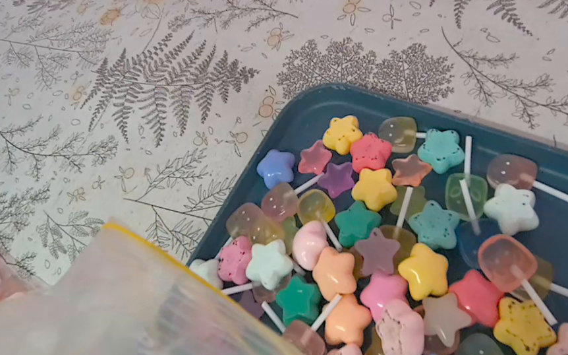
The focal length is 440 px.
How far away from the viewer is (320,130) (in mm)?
279

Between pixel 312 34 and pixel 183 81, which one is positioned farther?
pixel 183 81

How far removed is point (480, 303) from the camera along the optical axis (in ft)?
0.64

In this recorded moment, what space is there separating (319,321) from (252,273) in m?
0.04

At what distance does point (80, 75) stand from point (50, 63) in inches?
1.87

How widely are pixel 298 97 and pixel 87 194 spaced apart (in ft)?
0.55

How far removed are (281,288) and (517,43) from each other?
0.20 meters

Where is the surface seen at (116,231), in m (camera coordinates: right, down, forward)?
(-0.110, 0.033, 0.305)

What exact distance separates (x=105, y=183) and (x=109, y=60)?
119mm

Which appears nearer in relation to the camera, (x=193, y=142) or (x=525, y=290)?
(x=525, y=290)

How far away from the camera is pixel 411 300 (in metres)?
0.21

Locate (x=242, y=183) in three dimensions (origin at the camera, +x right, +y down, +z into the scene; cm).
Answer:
(-2.5, 0.2, 27.4)

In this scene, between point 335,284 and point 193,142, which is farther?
point 193,142

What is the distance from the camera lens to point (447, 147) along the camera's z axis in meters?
0.23

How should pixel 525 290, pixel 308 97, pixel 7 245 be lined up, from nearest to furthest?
pixel 525 290 → pixel 308 97 → pixel 7 245

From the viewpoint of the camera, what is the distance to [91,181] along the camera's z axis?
0.34 meters

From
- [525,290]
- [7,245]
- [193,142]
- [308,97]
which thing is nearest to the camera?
[525,290]

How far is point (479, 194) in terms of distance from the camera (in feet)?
0.73

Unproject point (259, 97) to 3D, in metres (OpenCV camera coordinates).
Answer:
(-0.017, -0.054, 0.316)

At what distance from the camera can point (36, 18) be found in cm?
46.6

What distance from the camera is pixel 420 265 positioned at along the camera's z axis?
0.20m

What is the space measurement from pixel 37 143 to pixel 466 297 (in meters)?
0.35

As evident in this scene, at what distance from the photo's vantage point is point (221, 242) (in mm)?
267
